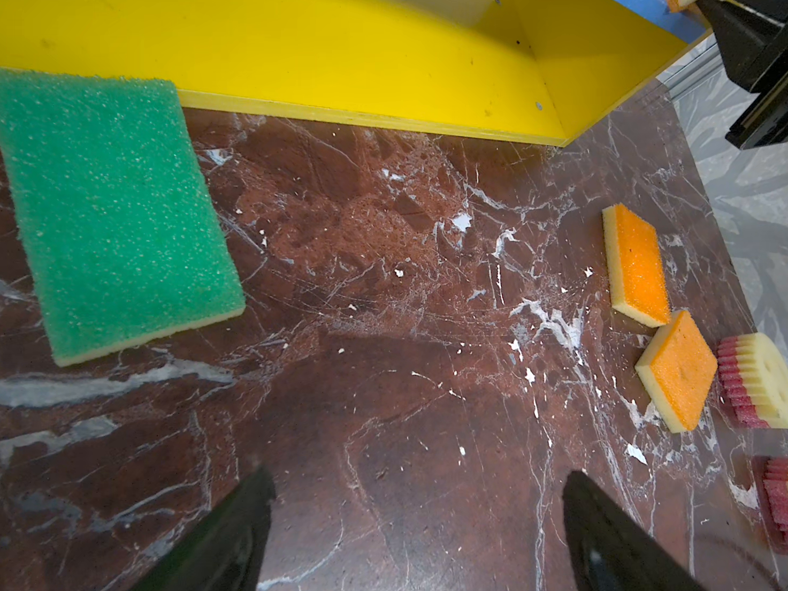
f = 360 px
Q: Along whichever side is longest, how long is the green sponge? (Unit: m) Format: JSON
A: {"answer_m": 0.118}
